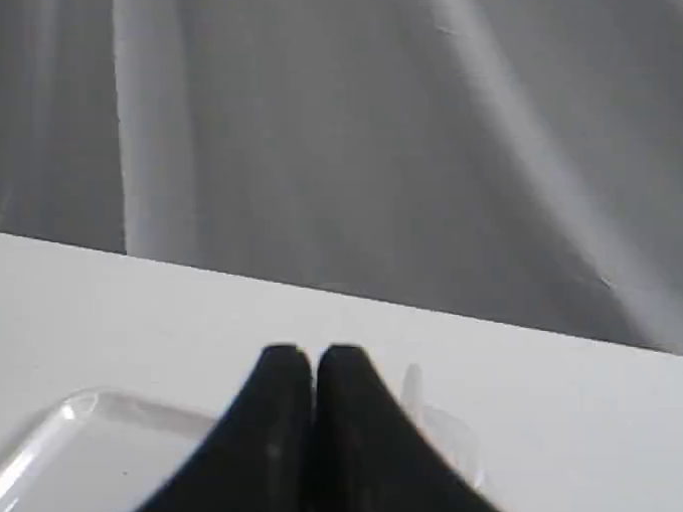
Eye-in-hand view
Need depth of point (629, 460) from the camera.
0.574 metres, roughly.
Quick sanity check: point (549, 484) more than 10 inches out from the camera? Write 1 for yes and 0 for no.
1
